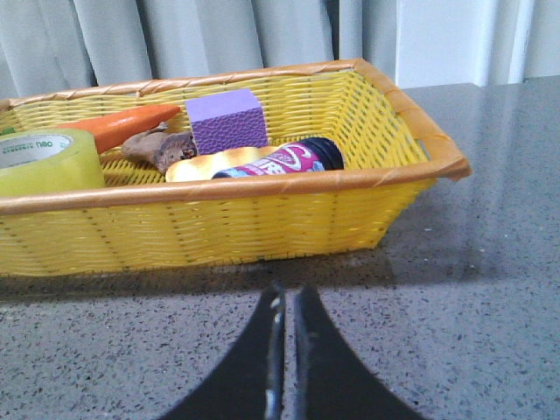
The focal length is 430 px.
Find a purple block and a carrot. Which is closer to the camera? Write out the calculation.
Purple block: pixel (228, 118), depth ~ 34.1 cm
Carrot: pixel (111, 129), depth ~ 41.4 cm
Depths: 34.1 < 41.4
Closer to the camera: purple block
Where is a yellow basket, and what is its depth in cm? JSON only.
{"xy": [143, 222], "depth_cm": 21.5}
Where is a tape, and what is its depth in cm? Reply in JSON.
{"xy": [51, 159], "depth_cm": 30.2}
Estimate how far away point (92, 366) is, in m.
0.205
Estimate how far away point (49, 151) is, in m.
0.365
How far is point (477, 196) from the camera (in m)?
0.320
